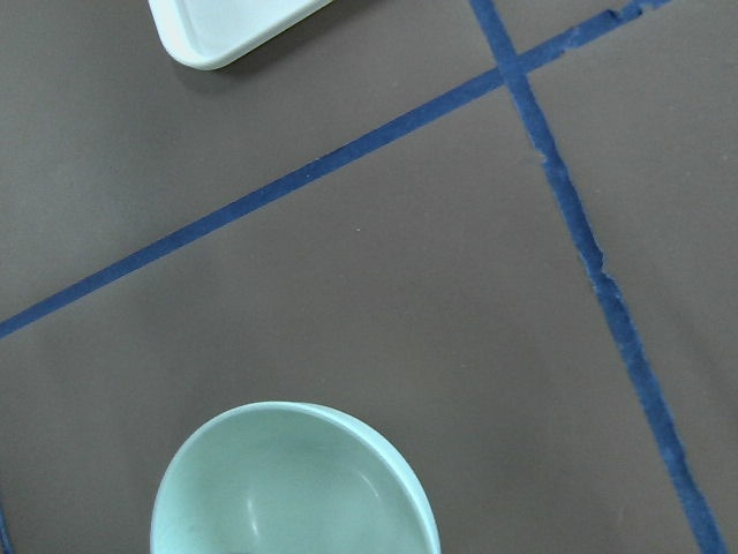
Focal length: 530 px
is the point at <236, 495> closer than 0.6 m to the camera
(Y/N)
Y
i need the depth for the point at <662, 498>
I'd estimate 0.228 m.
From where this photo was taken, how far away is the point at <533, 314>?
Around 0.247 m.
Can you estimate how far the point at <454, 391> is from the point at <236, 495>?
I get 0.120 m.
